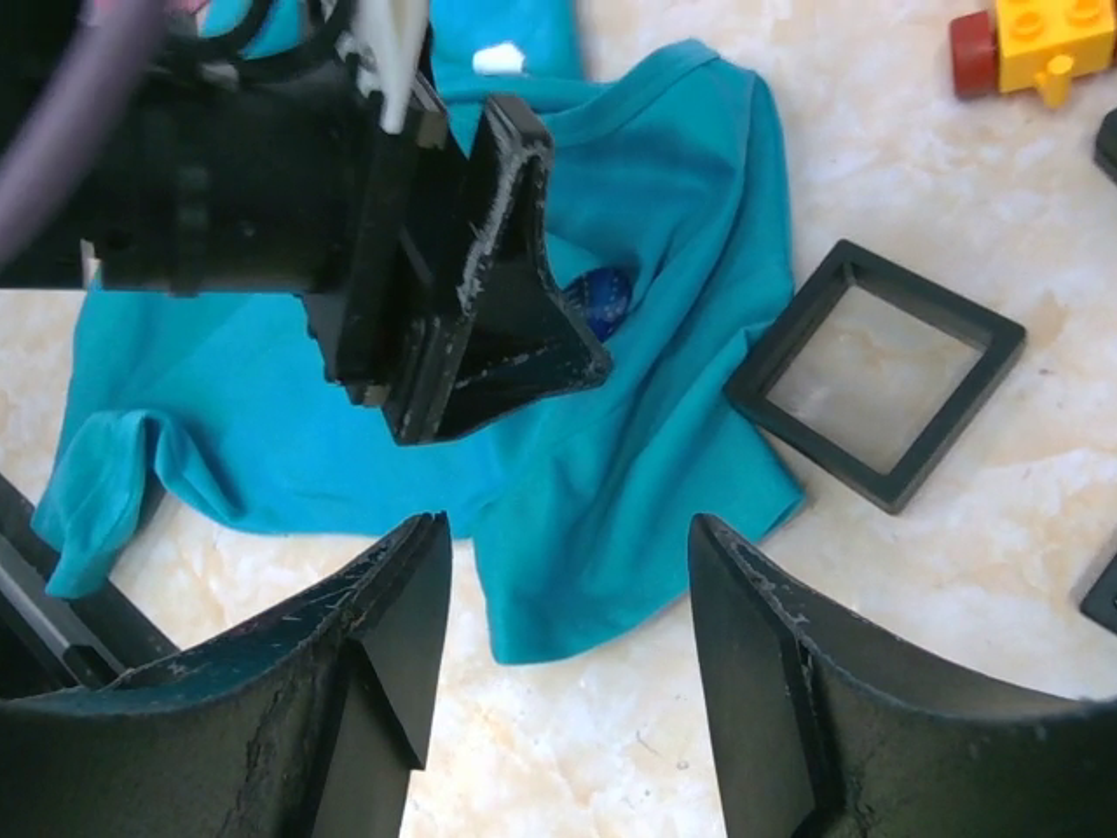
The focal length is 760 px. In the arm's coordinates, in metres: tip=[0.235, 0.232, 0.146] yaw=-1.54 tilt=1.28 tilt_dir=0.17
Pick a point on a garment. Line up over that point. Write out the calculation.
Garment: at (575, 487)
Where the gripper would land: (741, 613)
Offset right in the image ~ -0.052 m
Offset up in the image ~ 0.046 m
Image right, in the arm's axes = (cos(yaw), sin(yaw)) = (cos(-1.54), sin(-1.54)) = (0.031, -1.000)
Image up, in the arm's axes = (-sin(yaw), cos(yaw)) = (1.000, 0.031)
Move = offset right * image right + offset up * image up = -0.052 * (0.031, -1.000) + 0.046 * (1.000, 0.031) = (0.044, 0.053) m
New position = tip + move = (0.235, 0.232) + (0.044, 0.053) = (0.279, 0.285) m
Length of the move = sqrt(0.044**2 + 0.053**2) = 0.069 m
Lined up to begin with (within 0.02 m)? 0.069 >= 0.02, so no
